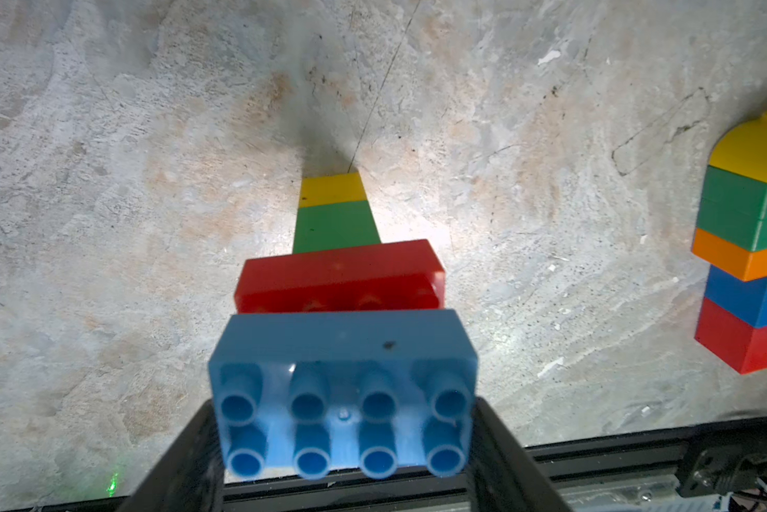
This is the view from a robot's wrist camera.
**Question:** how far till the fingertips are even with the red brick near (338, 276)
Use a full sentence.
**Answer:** Counting only the direction the gripper points, the red brick near (338, 276) is ahead of the jaw tips by 0.026 m.

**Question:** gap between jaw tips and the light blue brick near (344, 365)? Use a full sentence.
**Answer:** The gap between the jaw tips and the light blue brick near (344, 365) is about 0.023 m.

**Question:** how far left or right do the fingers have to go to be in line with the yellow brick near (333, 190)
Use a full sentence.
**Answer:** The lateral shift required before the jaws line up with the yellow brick near (333, 190) is 0.006 m to the left.

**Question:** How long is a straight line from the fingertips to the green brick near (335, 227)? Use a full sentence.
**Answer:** The Euclidean distance from the gripper fingertips to the green brick near (335, 227) is 0.067 m.

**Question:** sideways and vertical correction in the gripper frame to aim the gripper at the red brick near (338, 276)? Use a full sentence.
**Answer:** Move the gripper 0.002 m to the left and 0.023 m up.

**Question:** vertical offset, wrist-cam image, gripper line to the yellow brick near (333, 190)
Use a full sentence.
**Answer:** In the gripper's frame, the yellow brick near (333, 190) sits relative to its pointing line, up or down, at 0.019 m up.

